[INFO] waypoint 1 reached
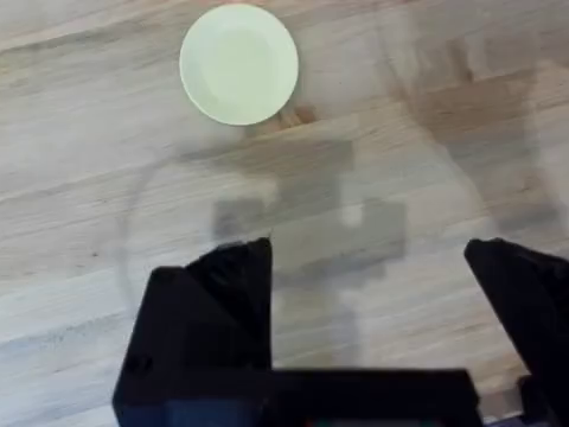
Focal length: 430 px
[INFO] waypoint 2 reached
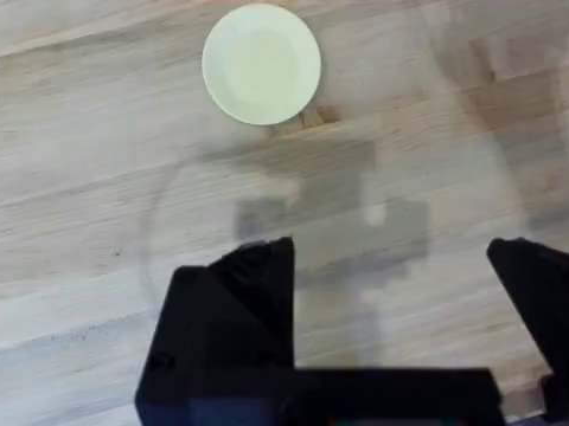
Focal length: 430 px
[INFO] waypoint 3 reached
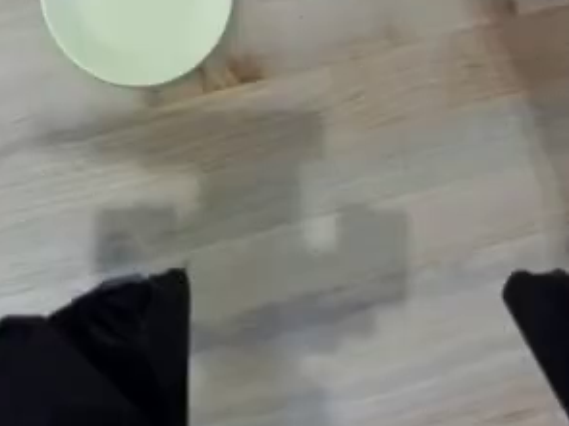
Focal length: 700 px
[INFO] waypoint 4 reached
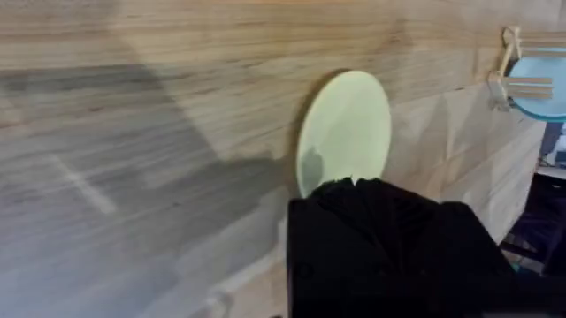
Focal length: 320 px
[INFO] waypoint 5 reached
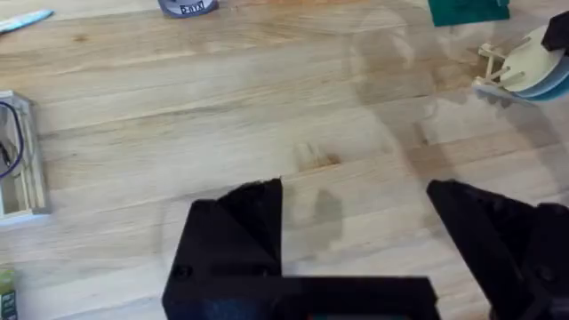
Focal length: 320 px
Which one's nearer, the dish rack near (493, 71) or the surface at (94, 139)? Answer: the surface at (94, 139)
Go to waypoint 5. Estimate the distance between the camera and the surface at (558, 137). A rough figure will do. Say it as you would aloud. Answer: sixty-one centimetres
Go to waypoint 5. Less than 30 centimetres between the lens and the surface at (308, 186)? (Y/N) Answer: N
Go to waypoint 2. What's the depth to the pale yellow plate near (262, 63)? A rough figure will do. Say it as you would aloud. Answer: forty-three centimetres
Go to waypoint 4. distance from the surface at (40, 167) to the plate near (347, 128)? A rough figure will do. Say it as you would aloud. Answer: nineteen centimetres
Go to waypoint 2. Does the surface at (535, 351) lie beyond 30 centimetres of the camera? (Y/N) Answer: Y
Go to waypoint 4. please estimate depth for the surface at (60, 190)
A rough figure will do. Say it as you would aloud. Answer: thirteen centimetres
